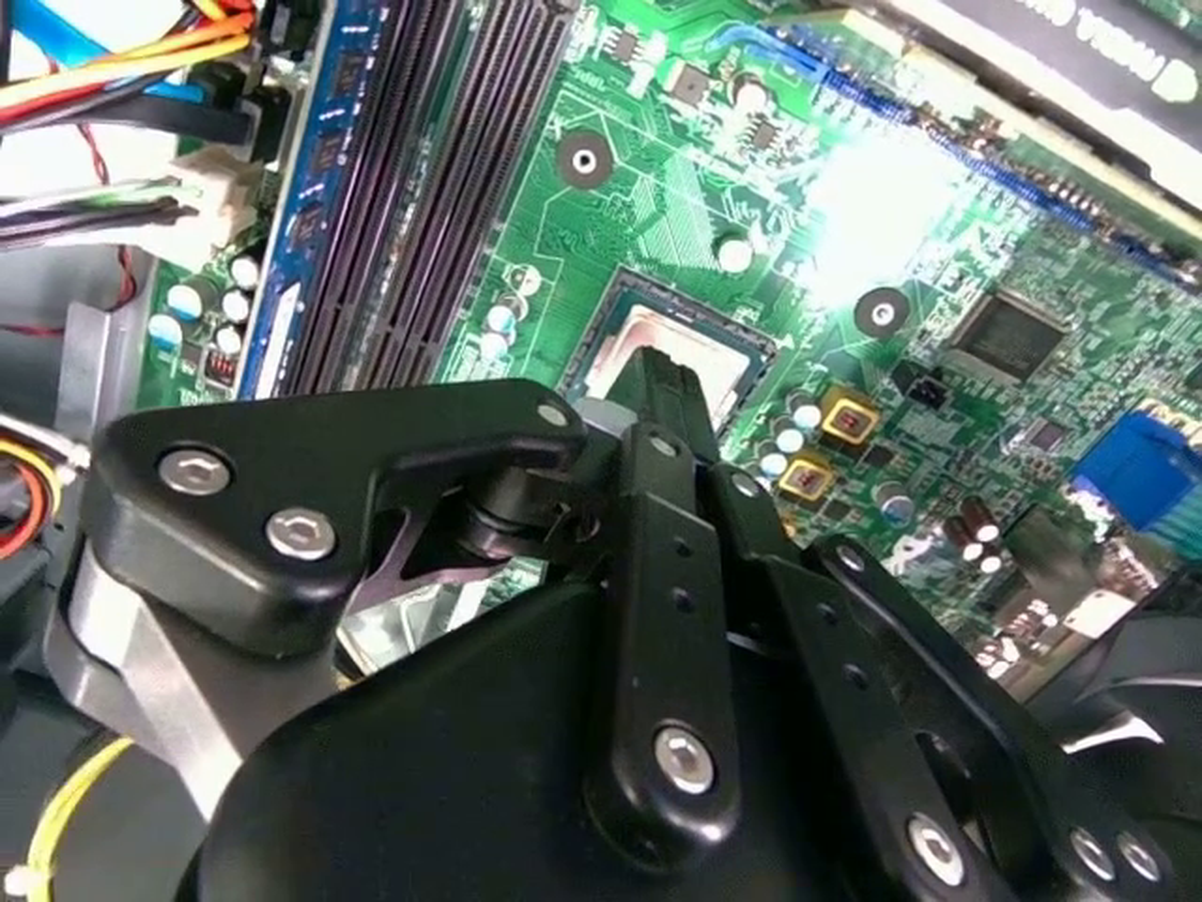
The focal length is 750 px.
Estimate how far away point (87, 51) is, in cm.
11.6
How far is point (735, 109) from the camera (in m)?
0.150
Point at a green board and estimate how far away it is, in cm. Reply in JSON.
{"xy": [853, 205], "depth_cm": 15.8}
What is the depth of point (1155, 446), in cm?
17.1
